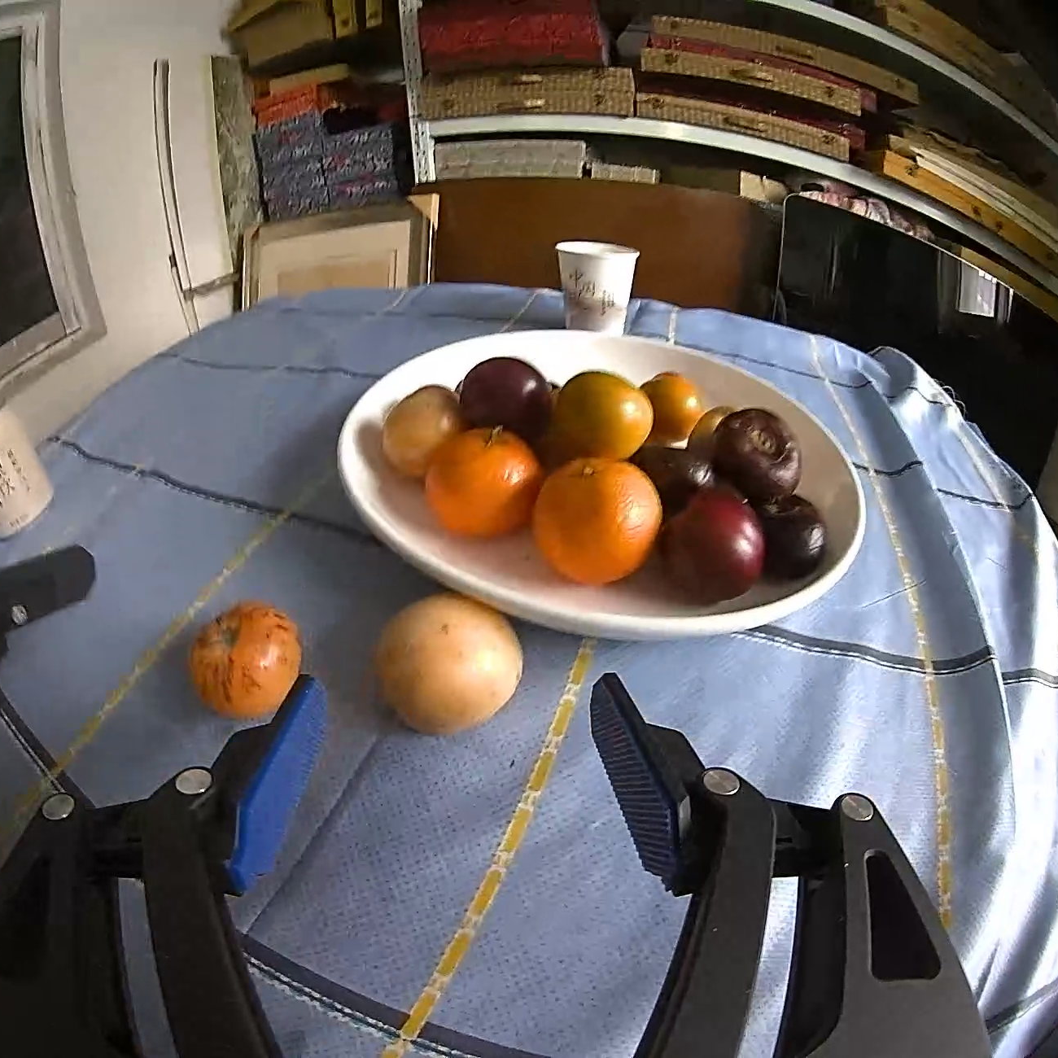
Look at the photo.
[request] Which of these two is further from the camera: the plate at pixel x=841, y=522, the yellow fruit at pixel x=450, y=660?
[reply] The plate
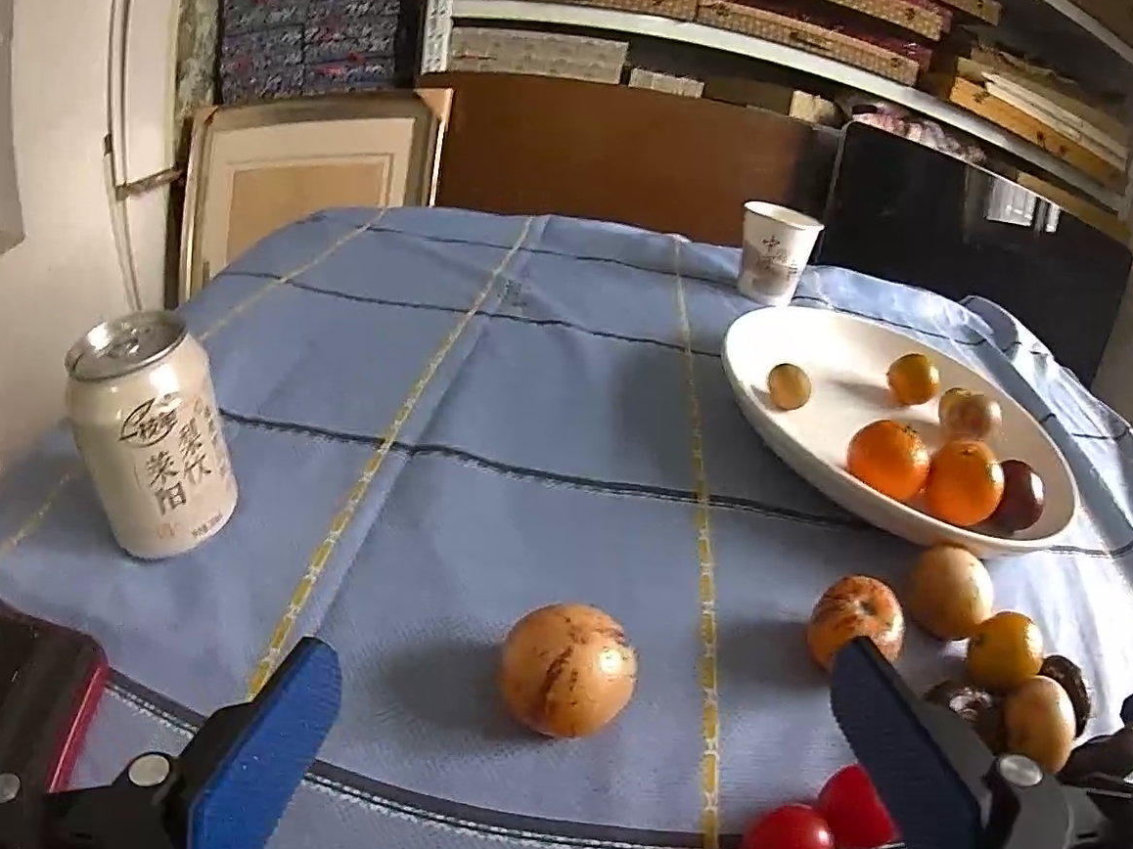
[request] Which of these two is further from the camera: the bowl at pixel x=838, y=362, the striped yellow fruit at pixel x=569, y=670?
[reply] The bowl
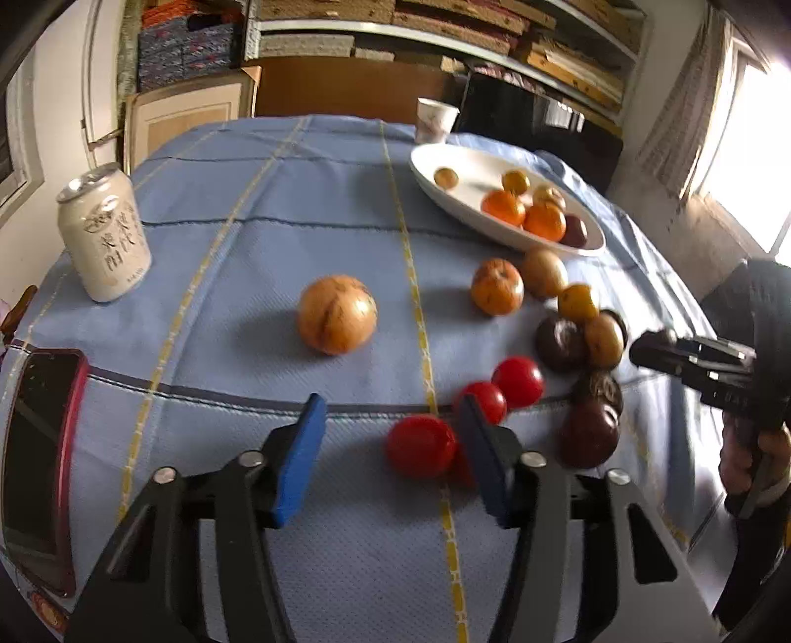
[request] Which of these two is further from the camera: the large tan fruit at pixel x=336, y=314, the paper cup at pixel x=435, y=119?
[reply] The paper cup
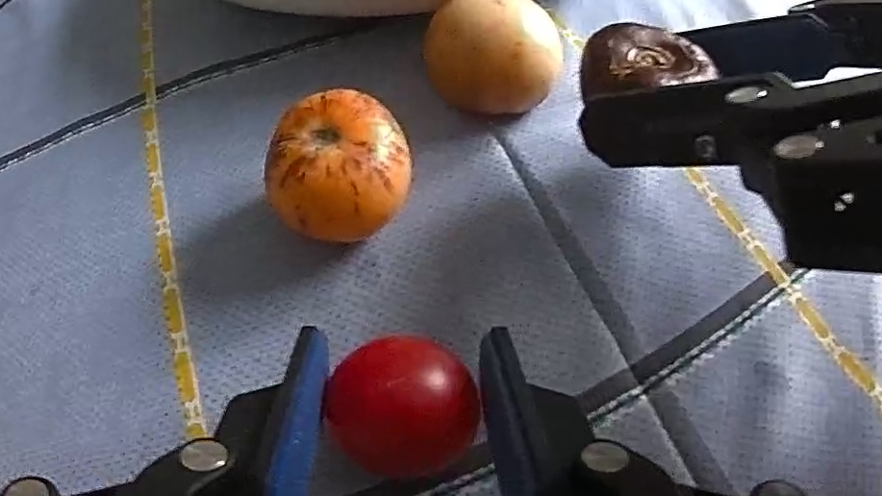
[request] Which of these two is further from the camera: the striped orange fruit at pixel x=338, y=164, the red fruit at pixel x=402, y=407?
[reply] The striped orange fruit
